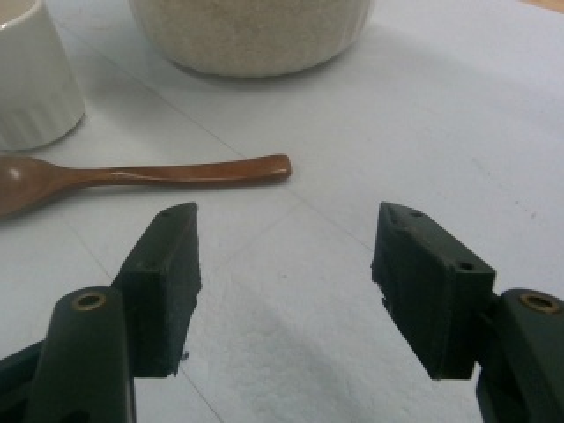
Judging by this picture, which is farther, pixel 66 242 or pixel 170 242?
pixel 66 242

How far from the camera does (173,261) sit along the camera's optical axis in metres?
0.074

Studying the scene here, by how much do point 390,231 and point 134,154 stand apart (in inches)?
6.49

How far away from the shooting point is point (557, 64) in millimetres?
277

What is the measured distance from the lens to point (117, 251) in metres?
0.169

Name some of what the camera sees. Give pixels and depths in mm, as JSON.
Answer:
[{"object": "rice container", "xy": [251, 30], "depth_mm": 211}]

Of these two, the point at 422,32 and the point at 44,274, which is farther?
the point at 422,32

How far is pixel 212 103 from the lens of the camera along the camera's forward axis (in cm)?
24.2

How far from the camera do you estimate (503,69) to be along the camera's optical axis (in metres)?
0.271

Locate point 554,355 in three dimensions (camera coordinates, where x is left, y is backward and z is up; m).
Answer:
(-0.039, -0.058, -0.021)

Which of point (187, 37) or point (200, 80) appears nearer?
point (187, 37)

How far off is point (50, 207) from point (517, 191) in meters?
0.234

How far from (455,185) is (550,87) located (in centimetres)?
12.3

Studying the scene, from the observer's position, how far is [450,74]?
267mm

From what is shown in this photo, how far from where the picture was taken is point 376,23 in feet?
1.027

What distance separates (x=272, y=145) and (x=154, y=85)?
0.101 meters

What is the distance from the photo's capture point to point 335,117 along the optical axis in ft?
0.768

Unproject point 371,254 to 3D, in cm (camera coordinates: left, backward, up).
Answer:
(-3.9, -17.3, -1.9)
